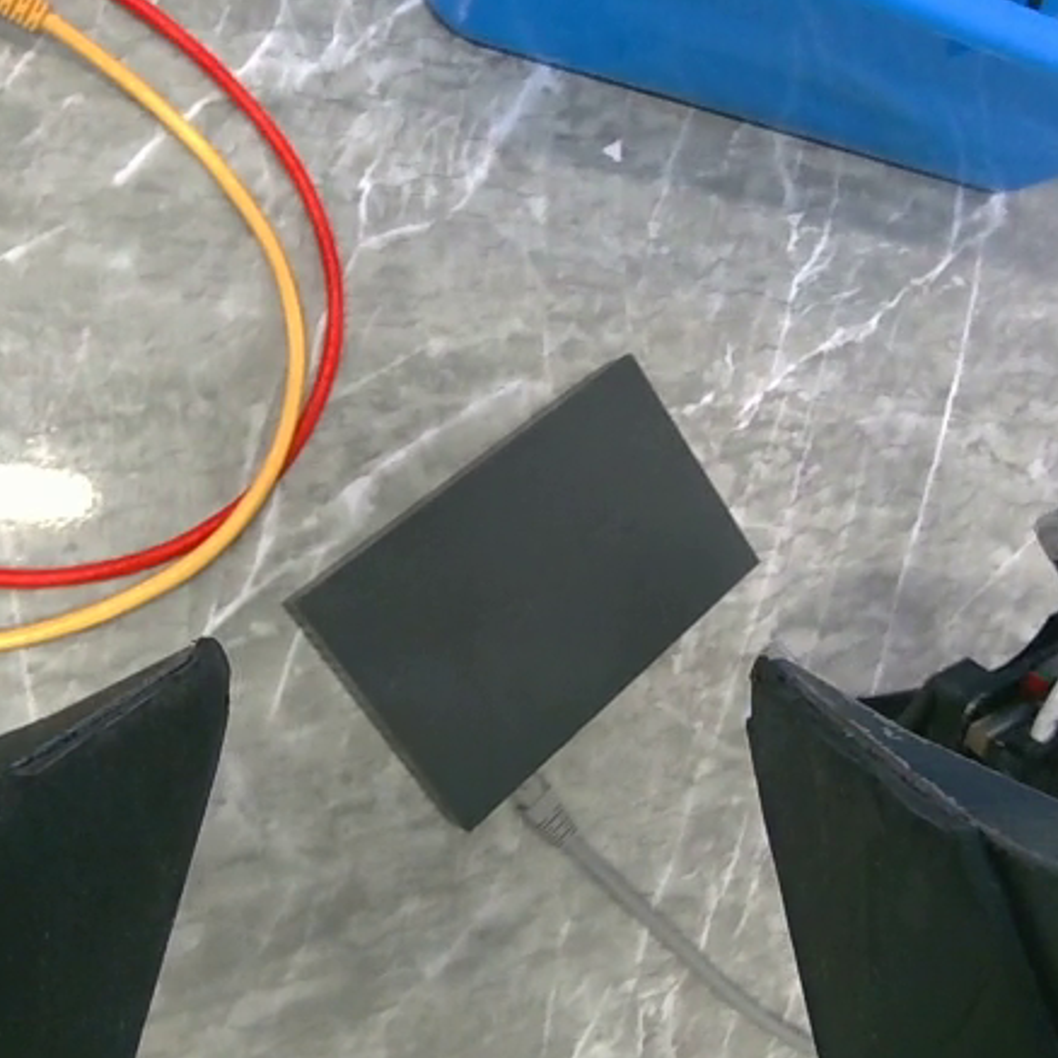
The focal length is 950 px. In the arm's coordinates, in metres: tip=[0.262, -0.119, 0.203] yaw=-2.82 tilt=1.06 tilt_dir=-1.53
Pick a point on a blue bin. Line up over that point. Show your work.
Blue bin: at (931, 73)
Going straight down, the gripper lands at: (259, 668)
Error right in the picture ≈ 0.224 m
Error up in the picture ≈ 0.230 m
Picture right, in the arm's axes = (cos(yaw), sin(yaw)) = (cos(-2.82), sin(-2.82)) = (-0.949, -0.316)
Picture up, in the arm's axes = (-sin(yaw), cos(yaw)) = (0.316, -0.949)
Move = error right × picture right + error up × picture up = 0.224 × (-0.949, -0.316) + 0.230 × (0.316, -0.949) = (-0.140, -0.289) m
New position = tip + move = (0.262, -0.119) + (-0.140, -0.289) = (0.122, -0.408) m
Distance to move = √((-0.140)² + (-0.289)²) = 0.321 m
Already lined up (within 0.02 m)? 0.321 ≥ 0.02, so no
